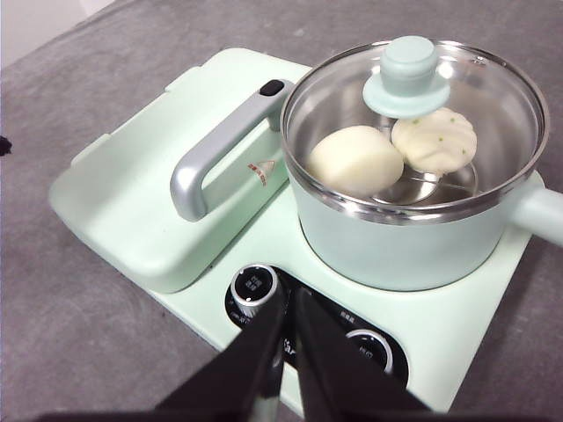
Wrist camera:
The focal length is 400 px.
Distance from the smooth bun seen at [355, 161] to the ridged bun seen at [435, 140]?
2.2 in or so.
Distance from the small steamer seen at [413, 238] to the spot at [259, 212]?
5.8 in or so.
Distance from the spot at [428, 61] to the spot at [244, 316]?
7.7 in or so.
